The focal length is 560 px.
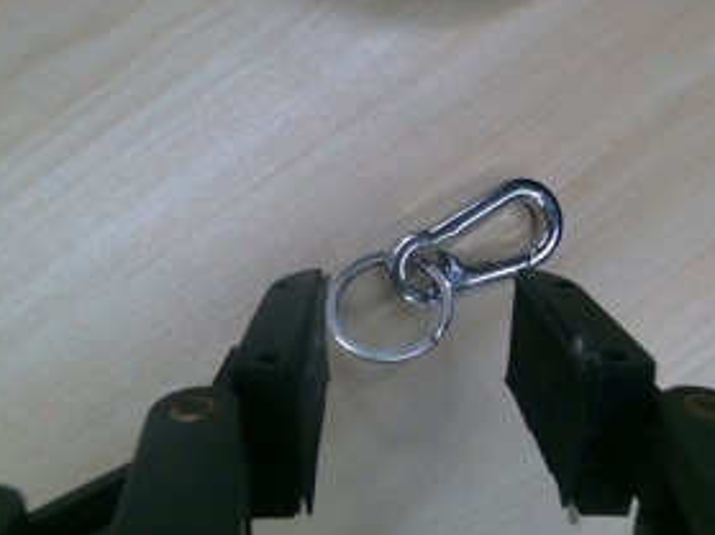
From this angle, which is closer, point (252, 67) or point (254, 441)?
point (254, 441)

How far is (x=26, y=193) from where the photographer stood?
129mm

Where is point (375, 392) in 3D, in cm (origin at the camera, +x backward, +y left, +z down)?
(-14.1, -0.5, 3.2)

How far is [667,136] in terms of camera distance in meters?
0.151

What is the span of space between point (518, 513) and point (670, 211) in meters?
0.092

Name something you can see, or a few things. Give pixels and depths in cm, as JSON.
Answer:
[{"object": "small carabiner clip", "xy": [447, 272], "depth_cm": 14.0}]

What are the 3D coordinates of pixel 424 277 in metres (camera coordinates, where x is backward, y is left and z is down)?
(-0.141, -0.017, 0.003)

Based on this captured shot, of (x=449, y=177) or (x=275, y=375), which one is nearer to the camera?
(x=275, y=375)

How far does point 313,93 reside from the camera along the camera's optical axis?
13.8cm

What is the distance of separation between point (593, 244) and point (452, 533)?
3.36 inches

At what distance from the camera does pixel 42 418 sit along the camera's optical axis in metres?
0.130

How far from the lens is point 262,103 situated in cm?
13.6

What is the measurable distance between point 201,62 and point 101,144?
1.20 inches

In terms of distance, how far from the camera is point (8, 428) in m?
0.129

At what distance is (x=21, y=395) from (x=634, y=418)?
0.420 ft

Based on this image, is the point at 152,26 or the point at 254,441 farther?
the point at 152,26

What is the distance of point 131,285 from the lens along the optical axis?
132 millimetres

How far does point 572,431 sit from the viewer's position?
0.077 meters
